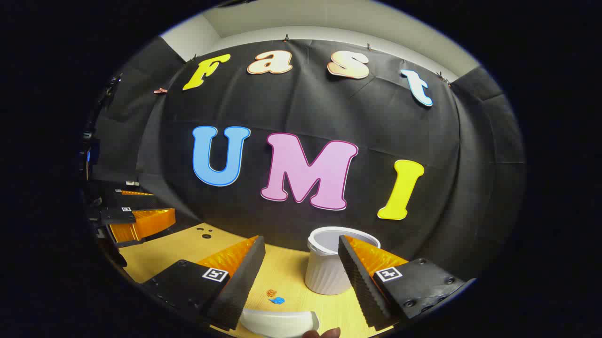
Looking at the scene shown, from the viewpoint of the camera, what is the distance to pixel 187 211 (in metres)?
0.689

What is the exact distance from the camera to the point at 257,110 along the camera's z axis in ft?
1.887

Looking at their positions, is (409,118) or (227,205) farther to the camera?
(227,205)

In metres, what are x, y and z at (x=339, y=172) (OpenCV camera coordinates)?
(0.146, 0.001, 0.577)

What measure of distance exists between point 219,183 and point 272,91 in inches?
21.00

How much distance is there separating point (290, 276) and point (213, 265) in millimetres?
515

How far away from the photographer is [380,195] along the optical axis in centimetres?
57.5

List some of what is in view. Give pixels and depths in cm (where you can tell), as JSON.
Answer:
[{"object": "white dustpan", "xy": [280, 323]}, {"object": "ribbed white bin", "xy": [324, 270], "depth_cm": 32.7}, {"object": "orange-blue trash scraps", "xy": [278, 300]}]

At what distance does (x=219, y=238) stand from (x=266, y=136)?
60.9 centimetres

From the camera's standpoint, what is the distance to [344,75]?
51.7 centimetres

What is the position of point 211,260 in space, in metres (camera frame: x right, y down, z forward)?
(-0.069, 0.077, 0.081)

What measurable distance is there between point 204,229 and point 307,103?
88.2 centimetres

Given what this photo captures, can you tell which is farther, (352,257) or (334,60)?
(334,60)

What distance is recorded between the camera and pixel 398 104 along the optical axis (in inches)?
20.05

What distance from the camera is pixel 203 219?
697 mm

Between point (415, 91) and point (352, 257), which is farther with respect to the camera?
point (415, 91)

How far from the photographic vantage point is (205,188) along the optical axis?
65.5 cm

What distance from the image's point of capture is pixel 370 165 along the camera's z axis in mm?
564
